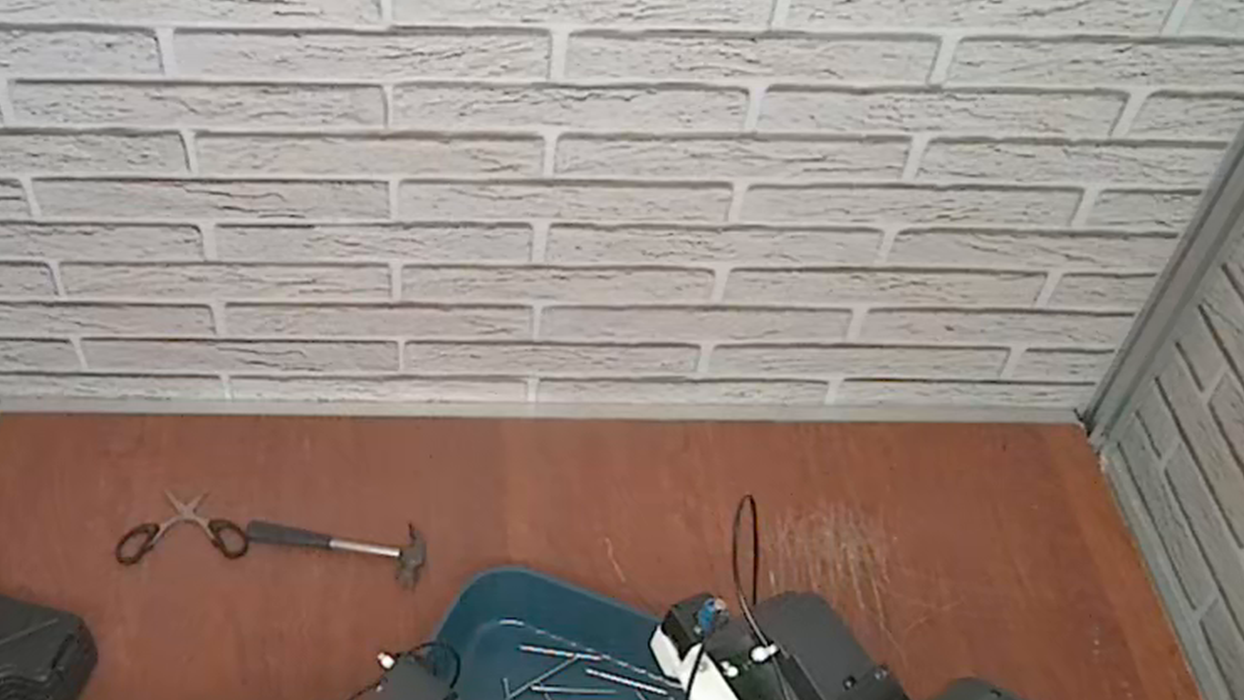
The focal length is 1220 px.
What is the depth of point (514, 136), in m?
1.034
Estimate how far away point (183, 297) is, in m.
1.167
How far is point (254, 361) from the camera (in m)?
1.227
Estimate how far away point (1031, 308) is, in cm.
117.1
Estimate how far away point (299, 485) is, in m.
1.176
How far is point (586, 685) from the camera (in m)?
1.028
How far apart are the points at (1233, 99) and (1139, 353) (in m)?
0.258
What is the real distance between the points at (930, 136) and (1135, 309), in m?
0.307
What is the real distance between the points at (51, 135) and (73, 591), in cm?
39.7
